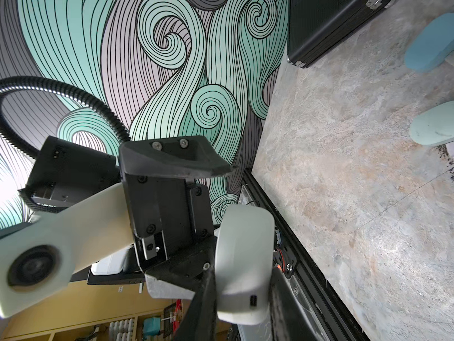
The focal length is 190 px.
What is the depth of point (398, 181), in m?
0.283
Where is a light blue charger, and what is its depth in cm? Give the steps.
Position in the image: (443, 34)
Endpoints: (423, 29), (447, 55)
Size in pixels = sqrt((447 - 423)^2 + (55 - 29)^2) = 35 px
True size: about 4.4 cm
Distance = focal length * true size / size in pixels = 190 * 4.4 / 35 = 23.9 cm
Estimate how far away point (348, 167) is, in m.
0.359
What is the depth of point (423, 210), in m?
0.254
